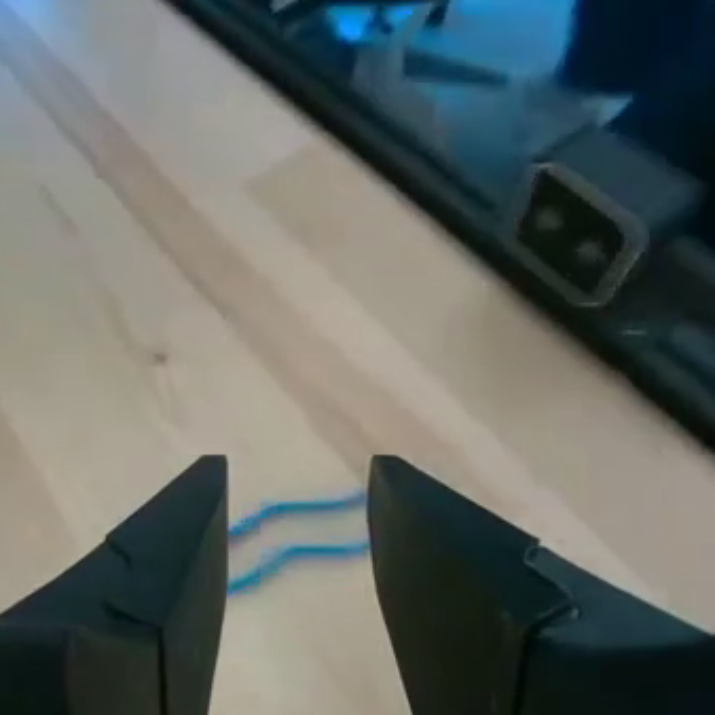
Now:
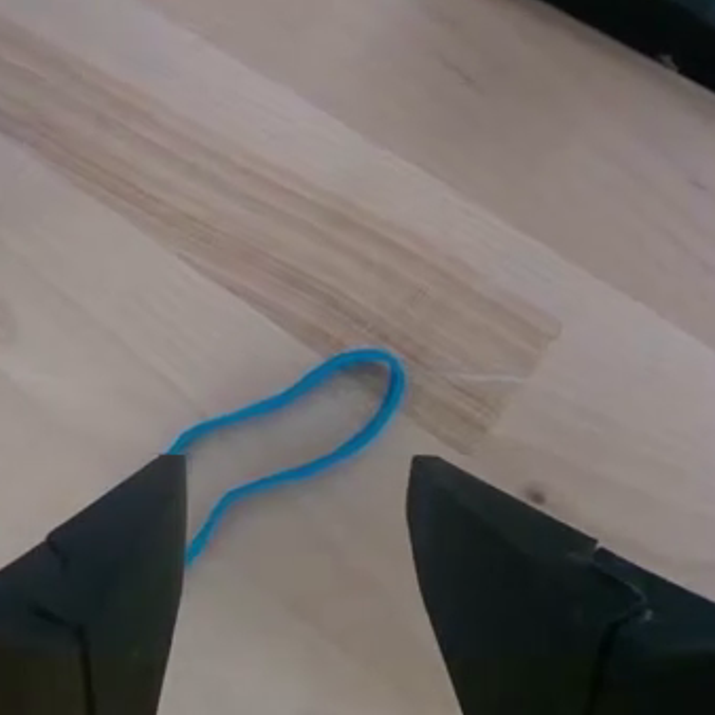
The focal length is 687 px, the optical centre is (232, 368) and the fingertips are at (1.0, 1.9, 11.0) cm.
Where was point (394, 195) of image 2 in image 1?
[433, 407]
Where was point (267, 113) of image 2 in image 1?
[372, 343]
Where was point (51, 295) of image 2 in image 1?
[213, 406]
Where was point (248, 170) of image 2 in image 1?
[351, 370]
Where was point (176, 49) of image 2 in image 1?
[329, 295]
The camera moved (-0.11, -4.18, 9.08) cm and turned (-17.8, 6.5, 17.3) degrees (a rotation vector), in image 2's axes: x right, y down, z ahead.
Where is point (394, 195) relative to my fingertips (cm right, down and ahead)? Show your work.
In image 1: (433, 407)
Lens distortion: small
Corrected for the turn = (433, 407) rotated by (17.8, -6.5, -17.3) degrees = (328, 143)
Disparity in x = 328 − 394 = -66 px
Pixels from centre = 328 − 232 = 96 px
Depth = (focal length × move right − pixels from centre × move ahead) ÷ disparity = (687 × (-0.11) − 96 × 9.08) ÷ (-66) = (-75.57 − 871.68) ÷ (-66) = -947.25 ÷ (-66) = 14.4 cm
Right of the camera = (x − centre x) × depth ÷ focal length = (394 − 232) × 14.4 ÷ 687 = 3.4 cm
Down from the camera = (y − centre y) × depth ÷ focal length = (195 − 368) × 14.4 ÷ 687 = -3.6 cm
From the fingertips = (right, down, depth) − fingertips = (3.4, -3.6, 14.4) − (1.0, 1.9, 11.0) = (2.4, -5.5, 3.4) cm
Would the fingertips close on that exact spot? no
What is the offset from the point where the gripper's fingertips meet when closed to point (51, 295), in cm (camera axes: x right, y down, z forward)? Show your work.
In image 1: (213, 406)
Lens distortion: small
Corrected for the turn = (213, 406) rotated by (17.8, -6.5, -17.3) degrees = (113, 207)
Disparity in y = 207 − 295 = -88 px
Pixels from centre = 207 − 368 = -161 px
Depth = (focal length × move down − pixels from centre × move ahead) ÷ disparity = (687 × (-4.18) − (-161) × 9.08) ÷ (-88) = (-2871.66 − (-1461.88)) ÷ (-88) = -1409.78 ÷ (-88) = 16.0 cm
Right of the camera = (x − centre x) × depth ÷ focal length = (51 − 232) × 16.0 ÷ 687 = -4.2 cm
Down from the camera = (y − centre y) × depth ÷ focal length = (295 − 368) × 16.0 ÷ 687 = -1.7 cm
From the fingertips = (right, down, depth) − fingertips = (-4.2, -1.7, 16.0) − (1.0, 1.9, 11.0) = (-5.2, -3.6, 5.0) cm
Would the fingertips close on that exact spot? no
